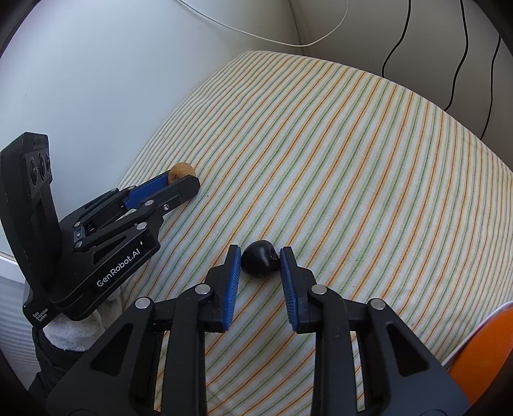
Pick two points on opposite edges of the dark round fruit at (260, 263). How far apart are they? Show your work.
Actual size ~ 2.2 cm
Edge pixels: (250, 243), (267, 276)
Apparent size = sqrt((267 - 250)**2 + (276 - 243)**2) = 37 px
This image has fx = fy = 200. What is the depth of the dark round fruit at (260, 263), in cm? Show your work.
Depth = focal length * actual size / apparent size = 200 * 2.2 / 37 = 11.9 cm
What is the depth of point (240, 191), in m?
0.142
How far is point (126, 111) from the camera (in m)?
0.173
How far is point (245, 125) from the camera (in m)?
0.164
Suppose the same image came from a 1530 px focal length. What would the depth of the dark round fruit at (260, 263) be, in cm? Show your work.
Depth = focal length * actual size / apparent size = 1530 * 2.2 / 37 = 91.0 cm
